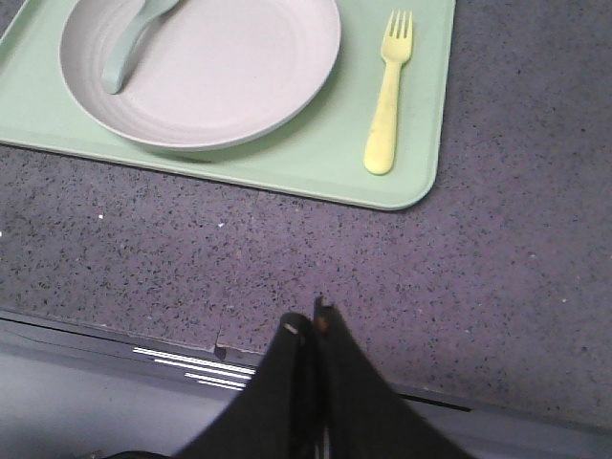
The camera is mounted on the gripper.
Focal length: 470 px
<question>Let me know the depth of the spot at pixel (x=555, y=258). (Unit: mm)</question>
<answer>approximately 323 millimetres</answer>
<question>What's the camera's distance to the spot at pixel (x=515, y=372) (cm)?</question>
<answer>approximately 29.3 centimetres</answer>
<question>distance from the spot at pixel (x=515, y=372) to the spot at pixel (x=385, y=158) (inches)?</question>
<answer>approximately 6.5 inches</answer>
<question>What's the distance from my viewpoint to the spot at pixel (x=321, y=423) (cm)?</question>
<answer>approximately 9.7 centimetres</answer>
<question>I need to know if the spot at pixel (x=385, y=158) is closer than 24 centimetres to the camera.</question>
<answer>nope</answer>
